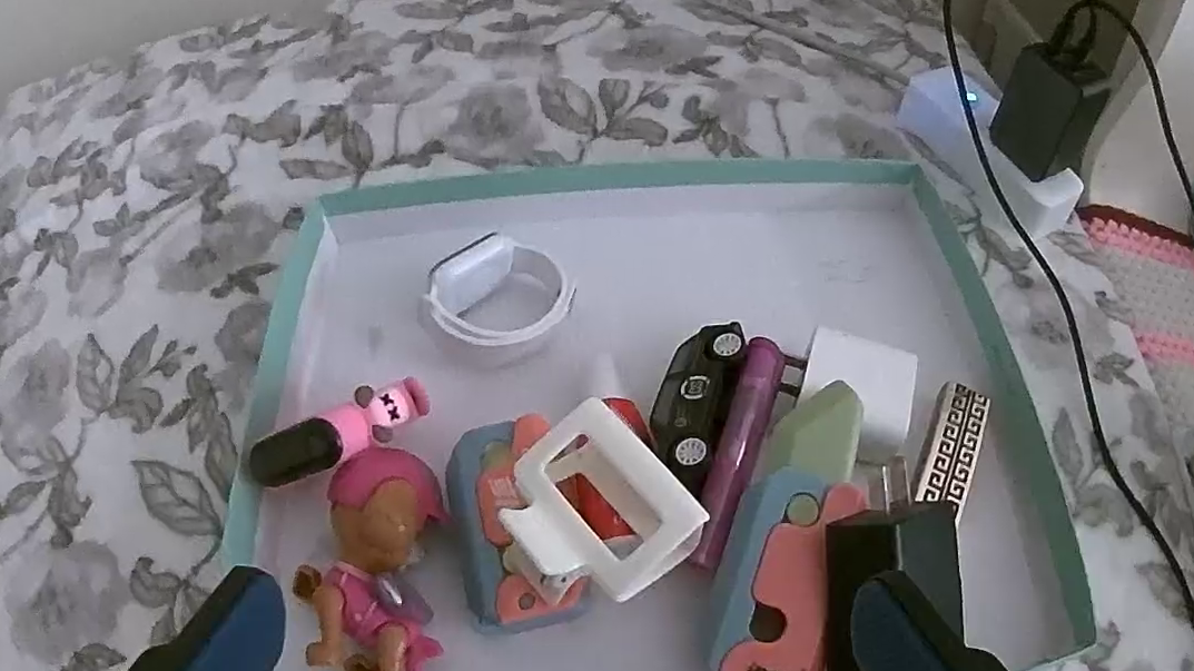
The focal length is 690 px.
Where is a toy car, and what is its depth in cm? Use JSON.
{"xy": [700, 393], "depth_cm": 22.5}
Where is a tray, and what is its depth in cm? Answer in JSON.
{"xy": [1002, 363], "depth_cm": 23.6}
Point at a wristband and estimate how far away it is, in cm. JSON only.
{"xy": [497, 302], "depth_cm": 29.2}
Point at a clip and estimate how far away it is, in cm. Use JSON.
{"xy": [605, 496], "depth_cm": 19.9}
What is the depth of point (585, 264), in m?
0.301
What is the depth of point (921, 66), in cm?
39.0
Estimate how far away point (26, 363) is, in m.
0.304
